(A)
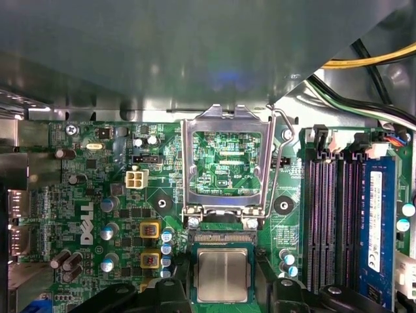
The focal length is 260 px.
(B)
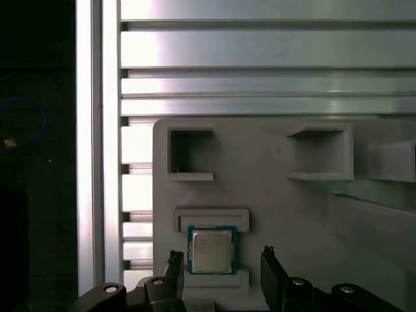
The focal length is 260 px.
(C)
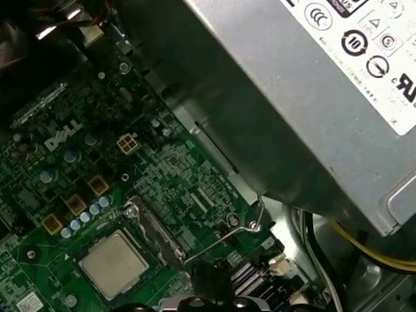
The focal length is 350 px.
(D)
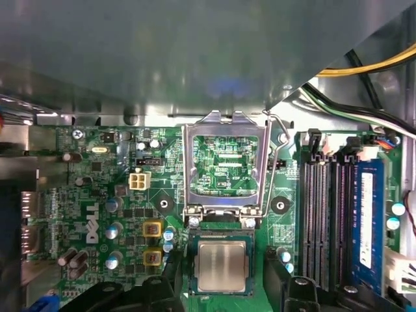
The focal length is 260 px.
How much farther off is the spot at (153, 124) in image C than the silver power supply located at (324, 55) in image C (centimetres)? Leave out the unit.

12.7

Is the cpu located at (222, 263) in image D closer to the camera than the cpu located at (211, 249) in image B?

Yes.

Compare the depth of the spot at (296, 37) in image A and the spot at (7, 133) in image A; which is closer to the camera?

spot at (296, 37) in image A

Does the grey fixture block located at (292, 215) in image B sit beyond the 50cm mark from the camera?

No.

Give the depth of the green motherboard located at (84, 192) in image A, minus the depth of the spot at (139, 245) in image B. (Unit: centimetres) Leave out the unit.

-5.4

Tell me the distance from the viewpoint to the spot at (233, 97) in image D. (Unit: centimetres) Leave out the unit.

12.2

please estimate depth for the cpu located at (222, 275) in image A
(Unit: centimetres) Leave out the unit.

15.3

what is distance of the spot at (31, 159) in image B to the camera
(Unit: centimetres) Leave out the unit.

104.6

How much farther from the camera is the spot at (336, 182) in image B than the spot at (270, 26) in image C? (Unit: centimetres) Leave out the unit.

12.2

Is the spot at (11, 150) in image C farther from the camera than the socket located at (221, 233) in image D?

Yes.

